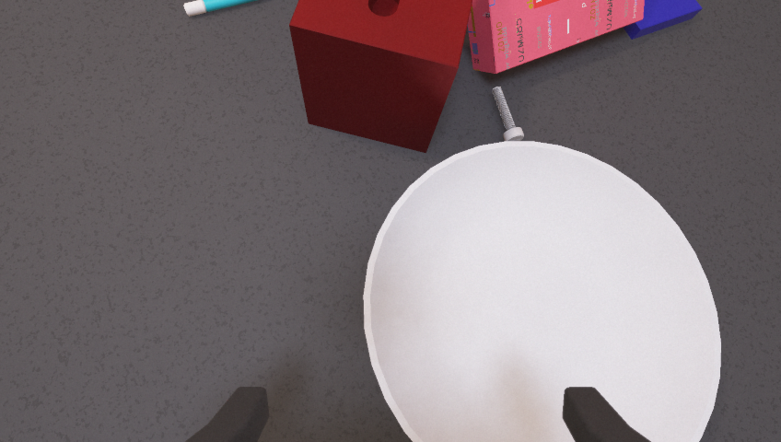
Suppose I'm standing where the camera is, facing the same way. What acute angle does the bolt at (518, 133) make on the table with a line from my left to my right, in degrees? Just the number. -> 76
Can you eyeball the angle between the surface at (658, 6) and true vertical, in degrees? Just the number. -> 90
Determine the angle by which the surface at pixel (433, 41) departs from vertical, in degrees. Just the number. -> 90
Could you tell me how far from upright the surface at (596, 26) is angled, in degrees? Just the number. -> 45
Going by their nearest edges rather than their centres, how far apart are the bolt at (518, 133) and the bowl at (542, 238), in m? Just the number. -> 0.025
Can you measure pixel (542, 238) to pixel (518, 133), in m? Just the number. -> 0.063
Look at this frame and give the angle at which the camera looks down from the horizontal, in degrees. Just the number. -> 72
